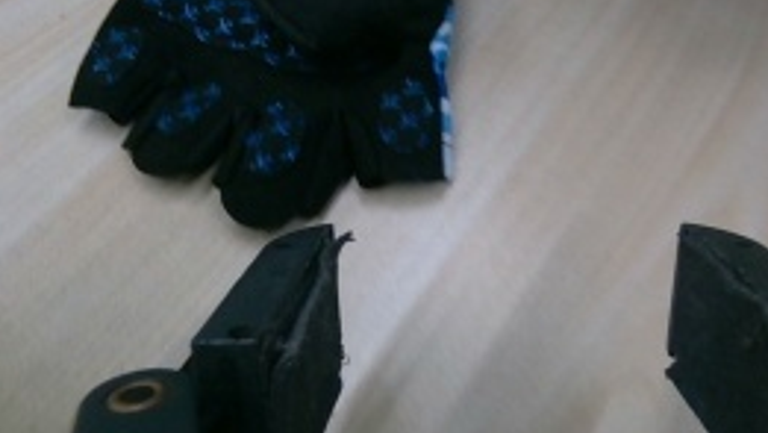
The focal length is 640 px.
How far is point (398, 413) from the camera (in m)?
0.12
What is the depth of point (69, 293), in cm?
13.1
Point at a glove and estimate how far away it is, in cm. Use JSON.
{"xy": [266, 72], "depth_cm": 15.3}
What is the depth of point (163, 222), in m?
0.14
